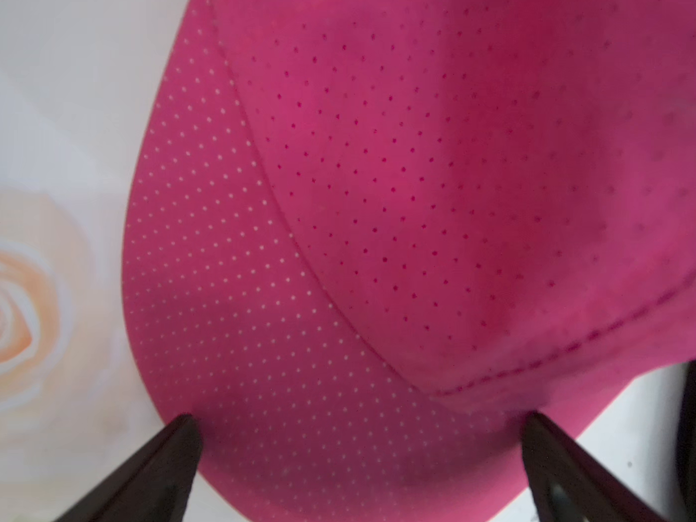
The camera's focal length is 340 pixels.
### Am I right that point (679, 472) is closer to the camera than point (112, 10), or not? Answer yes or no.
No

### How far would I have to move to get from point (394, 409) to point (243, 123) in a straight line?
0.082 meters

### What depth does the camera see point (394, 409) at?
0.093 meters

